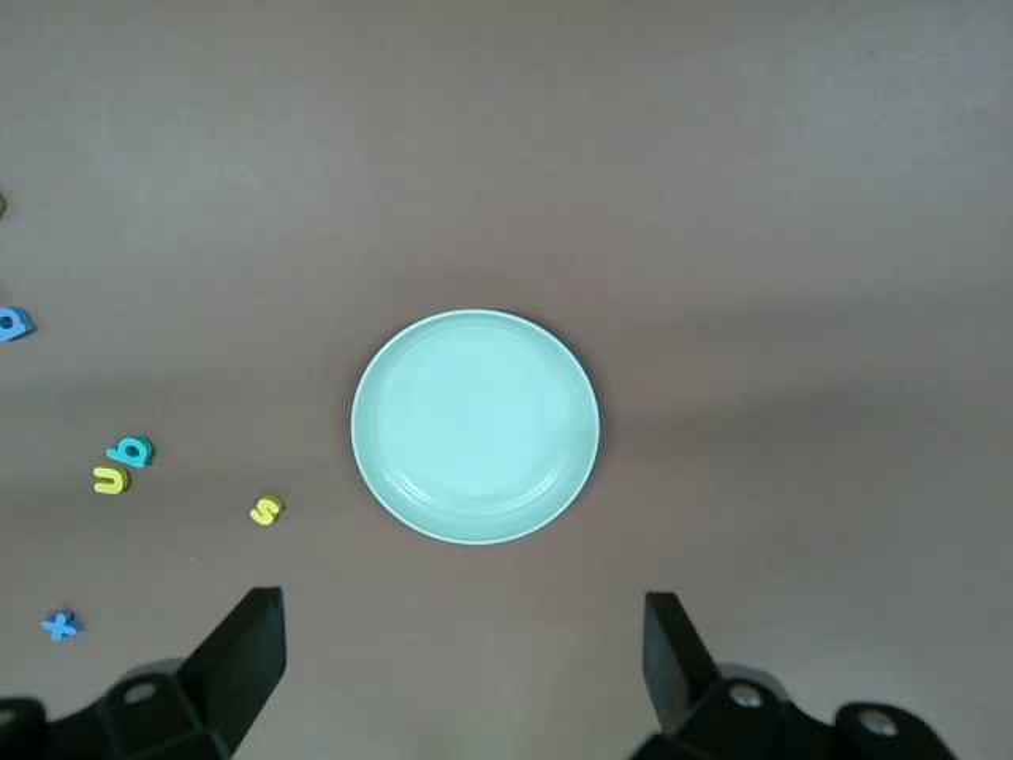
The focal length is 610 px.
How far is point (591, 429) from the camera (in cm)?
49.5
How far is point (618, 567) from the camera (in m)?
0.547
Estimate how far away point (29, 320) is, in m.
0.487
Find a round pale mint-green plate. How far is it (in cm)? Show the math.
Pixel: (477, 407)
Opposite edges: (352, 427), (599, 427)
Size in pixels = 599 - 352 = 247 px
Actual size ~ 19.7 cm
Depth = focal length * actual size / size in pixels = 610 * 19.7 / 247 = 48.7 cm
